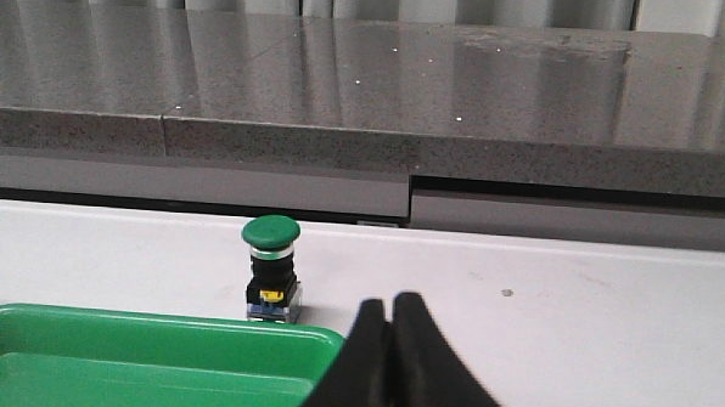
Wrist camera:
Q1. Which horizontal direction does the green button take toward the green tray at (114, 397) in this image, right or left?
A) right
B) left
A1. B

Q2. Image-space vertical direction needed to move the green button onto the green tray at (114, 397): up or down?
A) up
B) down
A2. B

